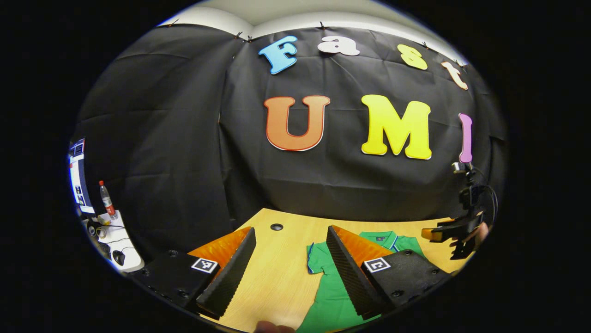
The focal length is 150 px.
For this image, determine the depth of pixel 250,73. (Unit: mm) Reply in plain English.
Measured from the camera, pixel 250,73 is 628 mm away.
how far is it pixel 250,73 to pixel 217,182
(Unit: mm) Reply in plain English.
The straight-line distance between pixel 250,73 and pixel 217,182 is 684 mm.
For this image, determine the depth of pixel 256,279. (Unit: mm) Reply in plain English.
The photo places pixel 256,279 at a depth of 258 mm.
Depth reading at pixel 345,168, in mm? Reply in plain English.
Measured from the camera, pixel 345,168 is 573 mm away.
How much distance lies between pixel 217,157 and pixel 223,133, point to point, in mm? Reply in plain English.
The direct distance between pixel 217,157 and pixel 223,133 works out to 135 mm.
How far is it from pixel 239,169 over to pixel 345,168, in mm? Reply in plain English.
Measured point to point, pixel 239,169 and pixel 345,168 are 486 mm apart.
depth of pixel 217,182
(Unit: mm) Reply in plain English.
Measured from the camera, pixel 217,182 is 645 mm away.
